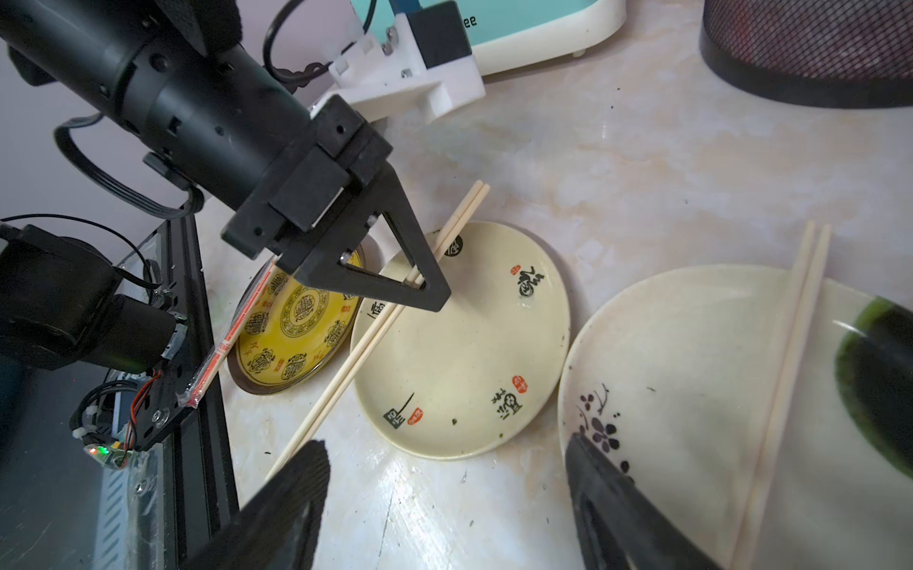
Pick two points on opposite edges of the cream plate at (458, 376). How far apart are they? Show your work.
Physical size ≈ 14.0 cm
Opposite edges: (405, 450), (548, 256)
Size in the image = sqrt((548 - 405)^2 + (450 - 256)^2) = 241 px
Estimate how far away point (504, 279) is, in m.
0.226
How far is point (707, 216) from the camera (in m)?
0.196
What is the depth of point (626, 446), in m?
0.155
